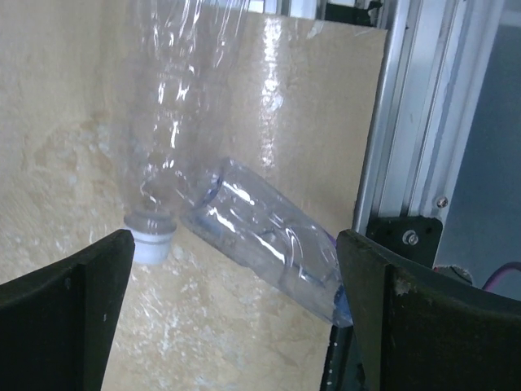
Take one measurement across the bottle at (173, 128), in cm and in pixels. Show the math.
Actual size ≈ 7.1 cm
Endpoints: (115, 121), (222, 135)
Size in the image = √((222 - 115)² + (135 - 121)²) = 108 px
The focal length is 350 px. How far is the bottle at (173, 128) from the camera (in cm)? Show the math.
Distance = focal length · actual size / size in the image = 350 · 7.1 / 108 = 23.0 cm
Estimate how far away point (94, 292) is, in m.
0.11
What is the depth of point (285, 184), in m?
0.27
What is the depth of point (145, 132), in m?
0.23
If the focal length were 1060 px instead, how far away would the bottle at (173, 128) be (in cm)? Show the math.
Distance = focal length · actual size / size in the image = 1060 · 7.1 / 108 = 69.7 cm
